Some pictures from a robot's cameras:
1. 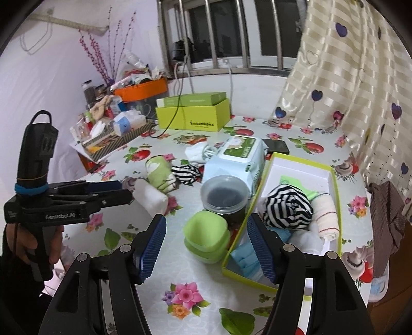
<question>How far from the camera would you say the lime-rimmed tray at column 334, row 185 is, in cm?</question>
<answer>About 23.9 centimetres</answer>
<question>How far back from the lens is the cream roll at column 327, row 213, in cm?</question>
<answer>About 17.2 centimetres</answer>
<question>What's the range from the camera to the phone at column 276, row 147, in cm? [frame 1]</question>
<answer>About 40.8 centimetres</answer>
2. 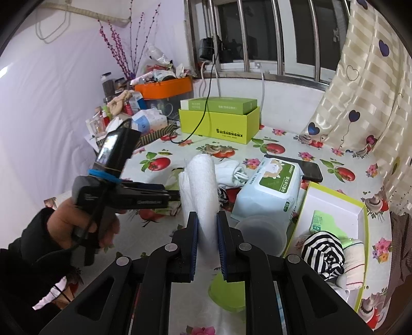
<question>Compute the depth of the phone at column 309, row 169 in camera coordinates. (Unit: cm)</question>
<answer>About 34.7 centimetres</answer>
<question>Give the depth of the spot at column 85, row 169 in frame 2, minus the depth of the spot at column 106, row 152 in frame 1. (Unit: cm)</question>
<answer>44.9 centimetres</answer>
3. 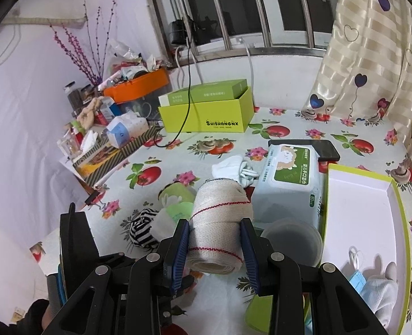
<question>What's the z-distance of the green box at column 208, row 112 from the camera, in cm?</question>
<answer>About 47.0 centimetres</answer>
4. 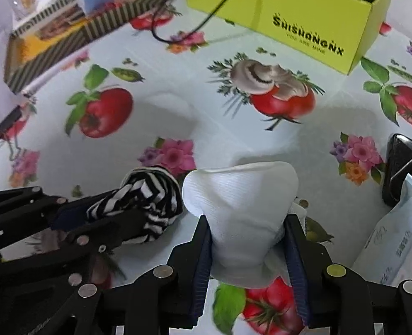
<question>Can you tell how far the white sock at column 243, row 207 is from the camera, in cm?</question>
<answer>About 10.8 centimetres</answer>
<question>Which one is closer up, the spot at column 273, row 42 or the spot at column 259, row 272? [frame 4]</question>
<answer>The spot at column 259, row 272</answer>
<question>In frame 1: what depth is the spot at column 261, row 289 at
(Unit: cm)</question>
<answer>About 15.3 centimetres</answer>
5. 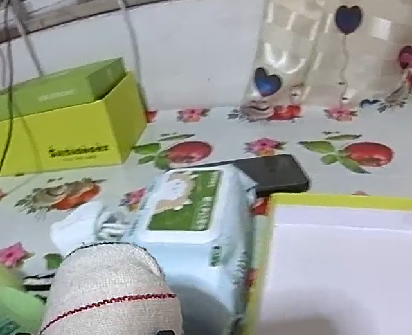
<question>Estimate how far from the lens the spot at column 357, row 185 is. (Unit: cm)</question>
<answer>About 42.8 centimetres</answer>
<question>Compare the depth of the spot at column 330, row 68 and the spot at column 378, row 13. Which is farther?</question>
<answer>The spot at column 330, row 68</answer>
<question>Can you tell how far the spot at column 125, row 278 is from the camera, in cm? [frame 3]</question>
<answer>About 6.4 centimetres</answer>
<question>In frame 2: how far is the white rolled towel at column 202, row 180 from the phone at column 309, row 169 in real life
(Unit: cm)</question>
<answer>About 34.5 centimetres</answer>
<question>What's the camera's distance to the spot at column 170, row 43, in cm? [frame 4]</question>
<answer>About 30.0 centimetres</answer>
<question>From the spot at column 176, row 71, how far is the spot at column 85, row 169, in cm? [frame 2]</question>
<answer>About 96.6 centimetres</answer>
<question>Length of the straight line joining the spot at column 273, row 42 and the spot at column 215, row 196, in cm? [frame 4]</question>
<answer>About 24.9 centimetres</answer>
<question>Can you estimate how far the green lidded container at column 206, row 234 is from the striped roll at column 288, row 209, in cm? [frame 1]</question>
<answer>About 11.2 centimetres</answer>
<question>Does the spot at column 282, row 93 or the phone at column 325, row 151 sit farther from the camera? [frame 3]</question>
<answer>The spot at column 282, row 93</answer>
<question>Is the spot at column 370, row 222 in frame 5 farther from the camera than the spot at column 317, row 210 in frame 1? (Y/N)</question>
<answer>Y</answer>
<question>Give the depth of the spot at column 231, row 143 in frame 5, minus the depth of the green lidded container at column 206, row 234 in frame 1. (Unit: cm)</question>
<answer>38.1 centimetres</answer>
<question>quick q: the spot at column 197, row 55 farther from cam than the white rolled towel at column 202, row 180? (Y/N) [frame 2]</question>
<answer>Y</answer>
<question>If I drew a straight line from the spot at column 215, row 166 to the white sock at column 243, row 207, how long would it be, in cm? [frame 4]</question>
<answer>About 10.5 centimetres</answer>
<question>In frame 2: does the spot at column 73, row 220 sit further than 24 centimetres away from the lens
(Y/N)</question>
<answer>N</answer>
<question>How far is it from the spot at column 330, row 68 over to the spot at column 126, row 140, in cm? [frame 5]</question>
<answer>About 32.5 centimetres</answer>
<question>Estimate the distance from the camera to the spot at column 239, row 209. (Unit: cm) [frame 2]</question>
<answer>About 23.9 centimetres</answer>
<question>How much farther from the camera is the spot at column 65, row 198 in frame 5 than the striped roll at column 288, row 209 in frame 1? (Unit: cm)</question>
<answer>29.3 centimetres</answer>
